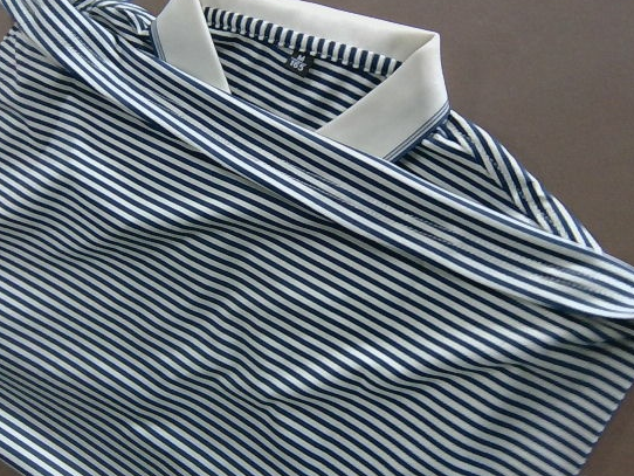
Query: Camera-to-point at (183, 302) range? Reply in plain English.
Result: The point at (183, 302) lies at roughly 32.8 cm from the camera.
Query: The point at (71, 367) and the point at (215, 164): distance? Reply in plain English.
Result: The distance from the point at (71, 367) to the point at (215, 164) is 15.7 cm.
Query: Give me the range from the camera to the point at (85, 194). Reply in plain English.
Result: Relative to the camera, the point at (85, 194) sits at a depth of 33.2 cm.
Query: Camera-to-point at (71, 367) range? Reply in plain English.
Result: From the lens, the point at (71, 367) is about 34.1 cm away.
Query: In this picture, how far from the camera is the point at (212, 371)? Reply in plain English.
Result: Along the camera's viewing axis, the point at (212, 371) is 32.2 cm out.
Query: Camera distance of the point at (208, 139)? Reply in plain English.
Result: From where the picture was taken, the point at (208, 139) is about 31.9 cm away.
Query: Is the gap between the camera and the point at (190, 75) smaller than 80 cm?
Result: Yep.
